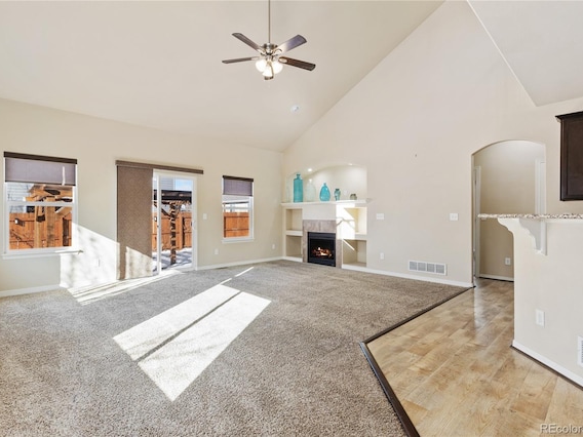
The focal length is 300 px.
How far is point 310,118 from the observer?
7.16 metres

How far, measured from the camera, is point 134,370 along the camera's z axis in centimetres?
225

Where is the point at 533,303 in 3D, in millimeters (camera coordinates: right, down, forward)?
(1997, 702, 2578)

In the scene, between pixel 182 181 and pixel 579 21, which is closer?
pixel 579 21

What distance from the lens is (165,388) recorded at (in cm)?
202

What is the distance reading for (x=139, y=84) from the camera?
475 centimetres

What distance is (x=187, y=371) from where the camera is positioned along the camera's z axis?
2.24 metres

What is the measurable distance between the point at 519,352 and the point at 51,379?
375 centimetres

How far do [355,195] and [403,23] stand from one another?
11.1ft

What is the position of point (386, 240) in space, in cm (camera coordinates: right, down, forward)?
(191, 45, 617)

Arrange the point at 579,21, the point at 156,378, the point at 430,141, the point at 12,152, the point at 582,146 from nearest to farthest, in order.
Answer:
1. the point at 156,378
2. the point at 579,21
3. the point at 582,146
4. the point at 12,152
5. the point at 430,141

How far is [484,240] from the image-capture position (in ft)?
19.9

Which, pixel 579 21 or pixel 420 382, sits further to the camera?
pixel 579 21

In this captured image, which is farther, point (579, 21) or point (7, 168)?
point (7, 168)

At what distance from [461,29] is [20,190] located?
7.50 m

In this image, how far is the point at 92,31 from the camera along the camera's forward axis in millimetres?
3727

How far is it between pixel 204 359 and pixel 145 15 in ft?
13.6

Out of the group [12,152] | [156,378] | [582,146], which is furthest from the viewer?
[12,152]

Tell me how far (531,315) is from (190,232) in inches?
230

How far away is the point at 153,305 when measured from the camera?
12.9ft

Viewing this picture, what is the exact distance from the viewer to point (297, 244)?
865cm

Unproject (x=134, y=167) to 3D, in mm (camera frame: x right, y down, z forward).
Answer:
(-2975, -963, 5543)

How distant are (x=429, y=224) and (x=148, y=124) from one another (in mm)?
5665
